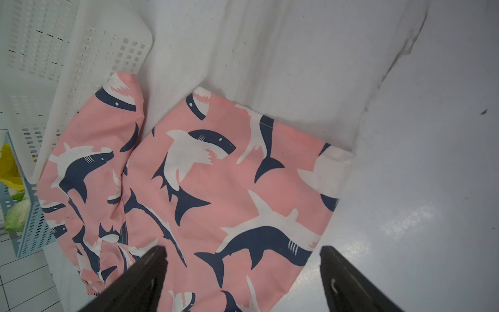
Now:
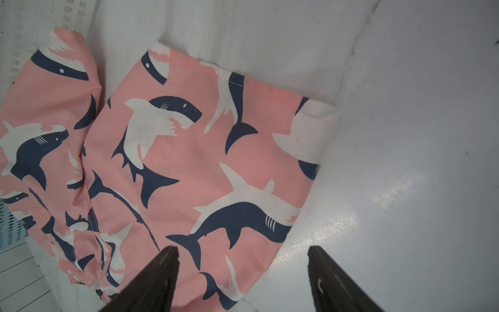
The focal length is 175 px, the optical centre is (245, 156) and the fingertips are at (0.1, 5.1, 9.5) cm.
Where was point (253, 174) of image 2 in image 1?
[278, 202]
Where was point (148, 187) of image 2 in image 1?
[181, 207]
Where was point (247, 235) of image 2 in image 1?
[269, 257]
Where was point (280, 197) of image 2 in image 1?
[303, 224]
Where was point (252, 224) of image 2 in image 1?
[274, 247]
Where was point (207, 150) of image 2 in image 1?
[238, 178]
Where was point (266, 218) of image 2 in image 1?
[288, 242]
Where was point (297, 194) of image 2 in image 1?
[319, 223]
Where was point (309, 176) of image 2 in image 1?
[330, 208]
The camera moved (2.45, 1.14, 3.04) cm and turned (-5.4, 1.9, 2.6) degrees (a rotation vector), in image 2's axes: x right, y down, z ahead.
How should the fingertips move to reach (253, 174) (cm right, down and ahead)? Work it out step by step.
Same point in image 1: (278, 202)
Lens distortion: small
Corrected for the turn = (278, 202) rotated by (5.4, -1.9, -2.6) degrees = (273, 183)
Parallax in x = 273 − 253 = 20 px
Pixels from centre = 273 − 245 = 28 px
Depth = (focal length × move right − pixels from centre × move ahead) ÷ parallax = (175 × 2.45 − 28 × 3.04) ÷ 20 = (428.75 − 85.12) ÷ 20 = 343.63 ÷ 20 = 17.2 cm
Right of the camera ≈ 0.8 cm
Down from the camera ≈ 1.6 cm
From the fingertips = (right, down, depth) − fingertips = (0.8, 1.6, 17.2) − (0.1, 5.1, 9.5) = (0.7, -3.5, 7.7) cm
Between the fingers? no
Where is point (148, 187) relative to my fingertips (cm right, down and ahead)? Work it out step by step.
Same point in image 1: (181, 207)
Lens distortion: small
Corrected for the turn = (181, 207) rotated by (5.4, -1.9, -2.6) degrees = (178, 193)
Parallax in x = 178 − 148 = 30 px
Pixels from centre = 178 − 245 = -67 px
Depth = (focal length × move right − pixels from centre × move ahead) ÷ parallax = (175 × 2.45 − (-67) × 3.04) ÷ 30 = (428.75 − (-203.68)) ÷ 30 = 632.43 ÷ 30 = 21.1 cm
Right of the camera ≈ -11.7 cm
Down from the camera ≈ 3.5 cm
From the fingertips = (right, down, depth) − fingertips = (-11.7, 3.5, 21.1) − (0.1, 5.1, 9.5) = (-11.8, -1.6, 11.6) cm
Between the fingers? no
